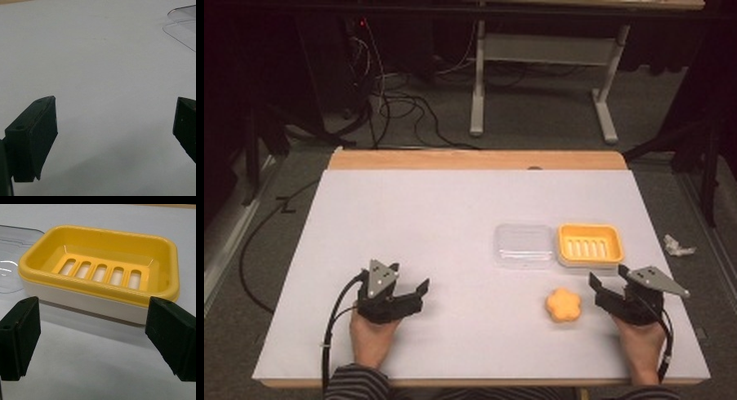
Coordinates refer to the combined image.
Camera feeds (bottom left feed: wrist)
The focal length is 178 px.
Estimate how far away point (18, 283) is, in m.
0.186
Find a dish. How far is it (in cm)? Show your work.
Position in the image: (89, 291)
Edges: (20, 260), (179, 284)
Apparent size = sqrt((179 - 20)^2 + (284 - 260)^2) = 161 px
Physical size ≈ 12.6 cm
Depth = focal length * physical size / apparent size = 178 * 12.6 / 161 = 13.9 cm
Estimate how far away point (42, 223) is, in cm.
28.6
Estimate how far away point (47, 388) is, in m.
0.115
